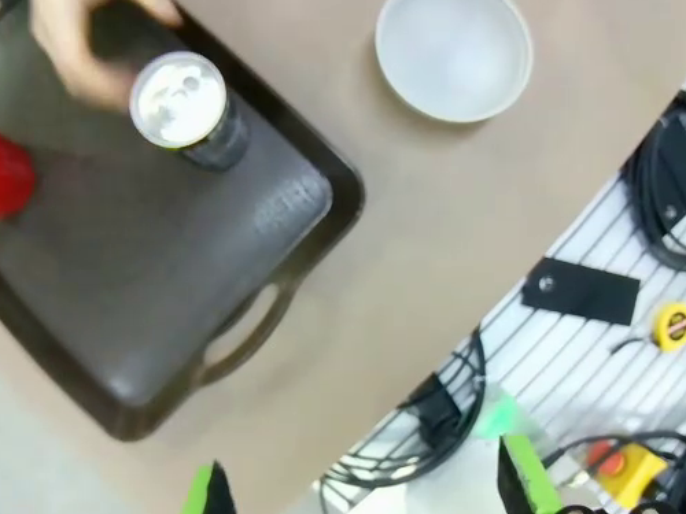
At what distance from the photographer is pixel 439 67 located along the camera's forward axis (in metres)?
0.371

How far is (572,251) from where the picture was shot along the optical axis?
539 millimetres

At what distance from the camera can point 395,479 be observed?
0.476 m

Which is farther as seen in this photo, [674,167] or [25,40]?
[674,167]

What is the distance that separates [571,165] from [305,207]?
0.235m

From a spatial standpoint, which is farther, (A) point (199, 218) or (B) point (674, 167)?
(B) point (674, 167)

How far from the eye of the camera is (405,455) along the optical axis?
499 millimetres

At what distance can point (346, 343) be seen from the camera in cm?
38.7

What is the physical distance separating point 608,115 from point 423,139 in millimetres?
188

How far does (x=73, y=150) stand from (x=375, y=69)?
0.782ft

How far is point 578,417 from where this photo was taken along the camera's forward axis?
0.578 m

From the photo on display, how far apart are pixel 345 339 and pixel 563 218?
21.3 centimetres

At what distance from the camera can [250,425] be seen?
1.256 feet

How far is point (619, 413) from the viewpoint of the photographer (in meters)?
0.584

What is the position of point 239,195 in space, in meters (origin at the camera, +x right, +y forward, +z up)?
(-0.075, 0.355, 0.045)

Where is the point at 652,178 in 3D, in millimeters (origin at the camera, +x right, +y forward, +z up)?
(350, 485, 90)

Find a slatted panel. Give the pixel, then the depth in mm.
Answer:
(592,236), 536 mm
